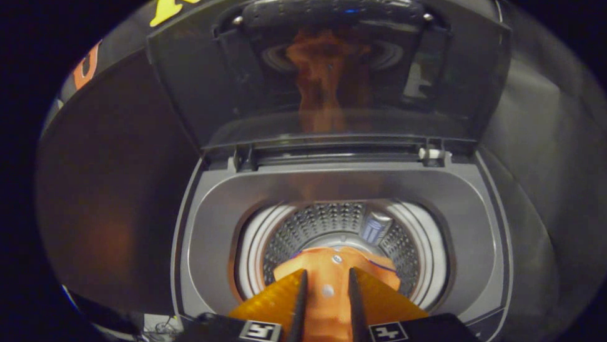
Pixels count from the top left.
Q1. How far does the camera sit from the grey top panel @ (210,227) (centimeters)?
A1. Approx. 21.6 centimeters

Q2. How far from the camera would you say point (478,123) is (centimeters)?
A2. Approx. 16.8 centimeters

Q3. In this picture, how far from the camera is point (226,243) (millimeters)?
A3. Approx. 228 millimeters

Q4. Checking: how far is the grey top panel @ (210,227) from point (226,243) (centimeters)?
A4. Approx. 3.3 centimeters

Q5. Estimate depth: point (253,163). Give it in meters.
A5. Approx. 0.245 meters

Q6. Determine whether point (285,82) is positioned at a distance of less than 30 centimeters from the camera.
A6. Yes

